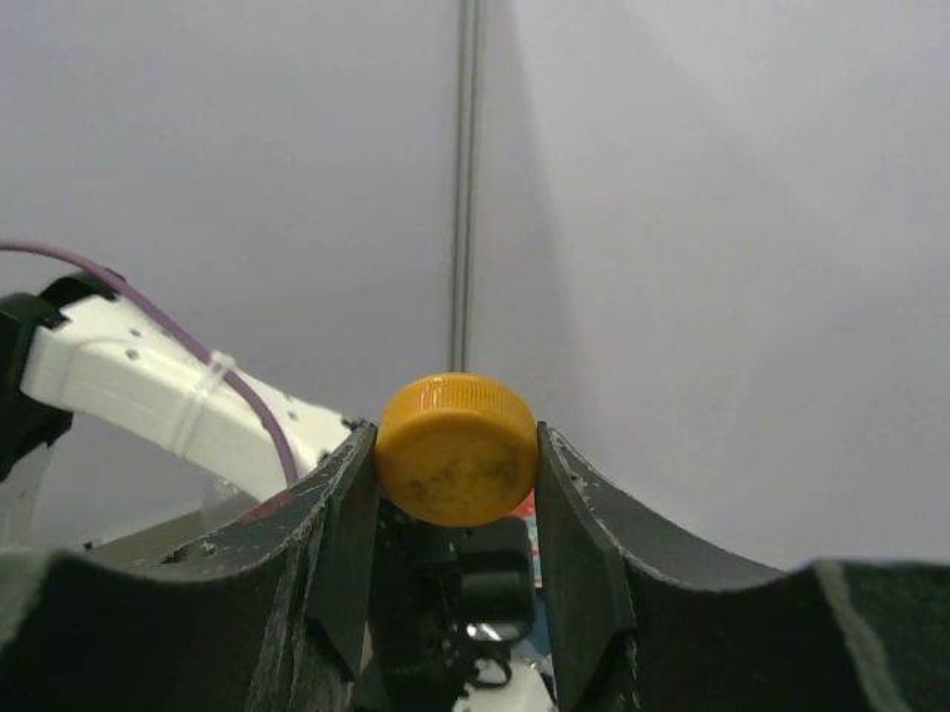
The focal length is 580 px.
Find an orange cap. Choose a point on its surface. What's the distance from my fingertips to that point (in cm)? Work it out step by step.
Where the fingertips would meet: at (460, 440), depth ~ 14.9 cm
Orange cap: at (456, 438), depth ~ 13.0 cm
Forward = object depth - fingertip depth = 13.0 - 14.9 = -1.9 cm
Right of the fingertips ~ 0.0 cm
Down from the fingertips ~ -0.3 cm
Distance = sqrt(forward**2 + right**2 + down**2) = sqrt((-1.9)**2 + 0.0**2 + (-0.3)**2) = 1.9 cm
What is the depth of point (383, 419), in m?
0.138
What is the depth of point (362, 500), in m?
0.098
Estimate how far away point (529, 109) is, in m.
0.888
